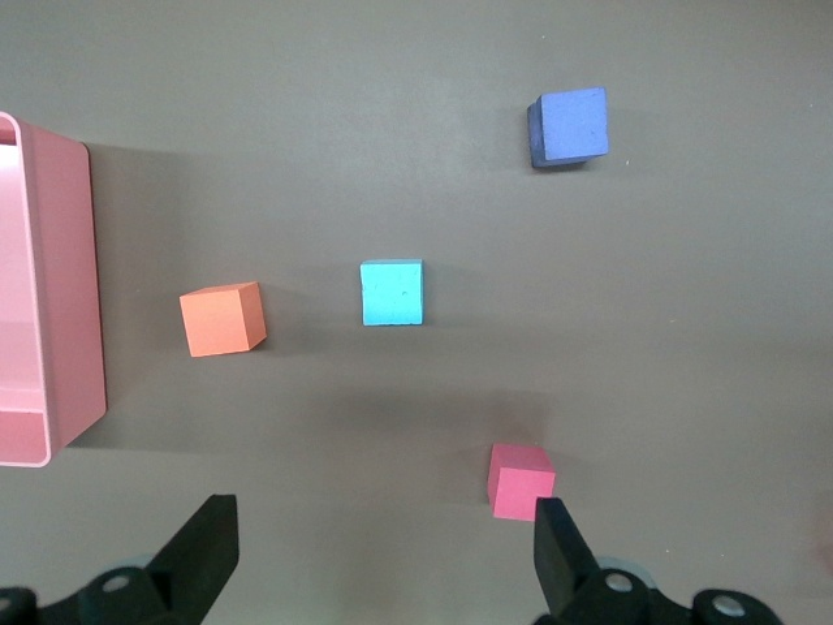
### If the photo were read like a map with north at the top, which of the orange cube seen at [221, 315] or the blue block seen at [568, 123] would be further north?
the blue block

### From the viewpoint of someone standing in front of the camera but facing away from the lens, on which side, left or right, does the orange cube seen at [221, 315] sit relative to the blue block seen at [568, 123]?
left

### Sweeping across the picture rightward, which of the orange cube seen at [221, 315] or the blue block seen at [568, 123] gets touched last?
the blue block

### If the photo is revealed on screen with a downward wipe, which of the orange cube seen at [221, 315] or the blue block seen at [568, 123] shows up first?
the blue block

